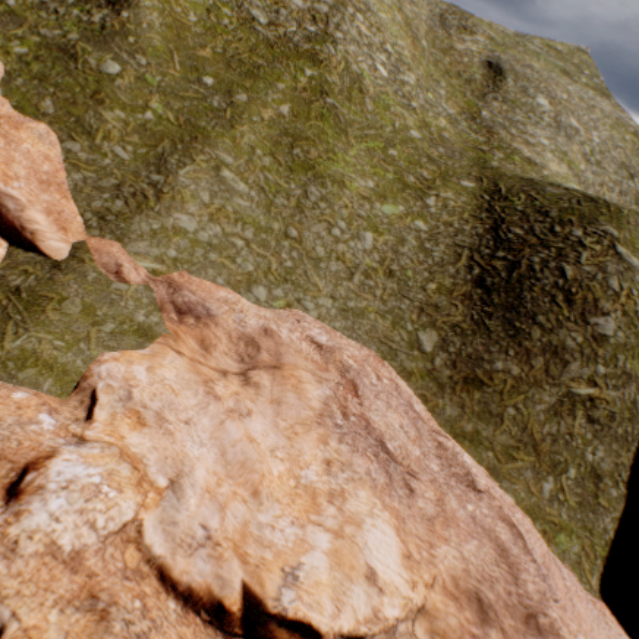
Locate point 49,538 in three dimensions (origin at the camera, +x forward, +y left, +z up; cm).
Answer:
(1313, 783, -633)

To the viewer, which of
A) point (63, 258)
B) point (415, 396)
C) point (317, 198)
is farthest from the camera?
point (317, 198)

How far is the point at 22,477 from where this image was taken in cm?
1430

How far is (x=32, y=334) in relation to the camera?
1889 centimetres

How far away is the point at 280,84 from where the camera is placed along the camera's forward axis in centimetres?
3562

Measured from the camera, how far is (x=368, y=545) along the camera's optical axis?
17.9 metres

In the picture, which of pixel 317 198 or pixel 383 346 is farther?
pixel 317 198

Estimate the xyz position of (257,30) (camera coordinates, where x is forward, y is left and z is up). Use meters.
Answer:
(38.01, 5.22, 23.93)

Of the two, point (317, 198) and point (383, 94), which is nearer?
point (317, 198)

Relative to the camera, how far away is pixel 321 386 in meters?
22.3

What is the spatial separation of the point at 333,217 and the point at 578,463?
65.1 feet

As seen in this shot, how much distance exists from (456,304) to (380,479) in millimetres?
13428

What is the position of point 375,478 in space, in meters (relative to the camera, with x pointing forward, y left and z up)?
(20.24, -2.33, -6.73)

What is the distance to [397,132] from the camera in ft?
129

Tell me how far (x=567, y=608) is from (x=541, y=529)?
3802mm

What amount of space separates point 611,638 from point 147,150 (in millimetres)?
34748

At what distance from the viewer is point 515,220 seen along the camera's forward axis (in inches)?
1312

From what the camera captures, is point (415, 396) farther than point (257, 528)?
Yes

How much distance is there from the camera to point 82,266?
70.7 ft

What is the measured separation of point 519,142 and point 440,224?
21.8 meters

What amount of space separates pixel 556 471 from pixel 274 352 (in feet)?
54.3

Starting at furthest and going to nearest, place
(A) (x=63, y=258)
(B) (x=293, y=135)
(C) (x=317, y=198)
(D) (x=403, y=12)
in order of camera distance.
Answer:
1. (D) (x=403, y=12)
2. (B) (x=293, y=135)
3. (C) (x=317, y=198)
4. (A) (x=63, y=258)

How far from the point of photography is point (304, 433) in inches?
802
